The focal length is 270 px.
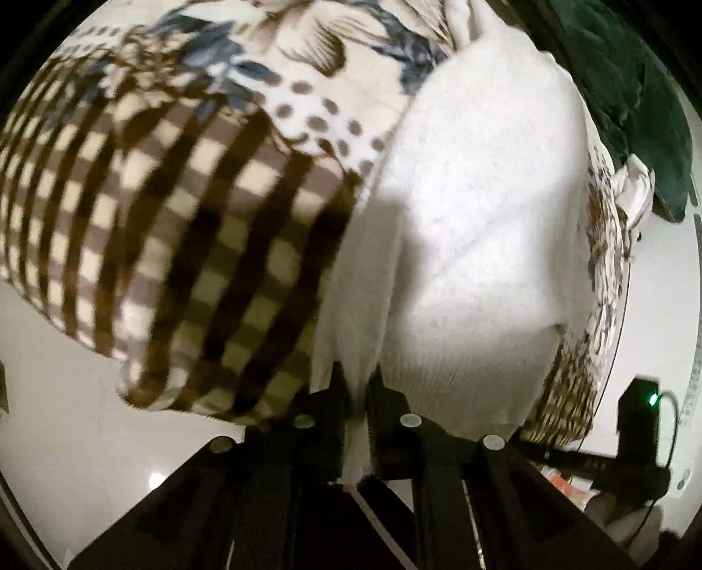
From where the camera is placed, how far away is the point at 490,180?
0.16m

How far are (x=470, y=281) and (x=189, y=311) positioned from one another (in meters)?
0.17

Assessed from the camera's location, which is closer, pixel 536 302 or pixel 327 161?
pixel 327 161

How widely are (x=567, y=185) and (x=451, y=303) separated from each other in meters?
0.21

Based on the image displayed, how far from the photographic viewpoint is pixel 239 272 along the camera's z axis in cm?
13.3

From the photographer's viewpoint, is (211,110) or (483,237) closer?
(211,110)

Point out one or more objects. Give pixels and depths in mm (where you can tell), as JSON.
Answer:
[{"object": "white knitted garment", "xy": [474, 228], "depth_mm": 159}, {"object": "green light", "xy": [653, 400]}, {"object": "dark green cloth", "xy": [636, 88]}]

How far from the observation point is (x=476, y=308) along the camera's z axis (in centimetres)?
16.8

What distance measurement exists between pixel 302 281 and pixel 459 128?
0.15 metres

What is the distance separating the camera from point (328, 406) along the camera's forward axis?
0.09 m

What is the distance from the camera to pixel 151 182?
0.323 ft

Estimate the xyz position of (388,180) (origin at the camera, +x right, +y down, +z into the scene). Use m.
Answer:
(0.021, -0.066, 0.139)

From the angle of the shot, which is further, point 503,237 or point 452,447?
point 503,237

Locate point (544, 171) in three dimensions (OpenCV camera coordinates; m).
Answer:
(0.181, -0.118, 0.181)

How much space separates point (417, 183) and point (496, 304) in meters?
0.10

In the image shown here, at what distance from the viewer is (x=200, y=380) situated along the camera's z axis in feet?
0.45

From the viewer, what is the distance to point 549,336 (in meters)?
0.20

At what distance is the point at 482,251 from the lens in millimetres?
165
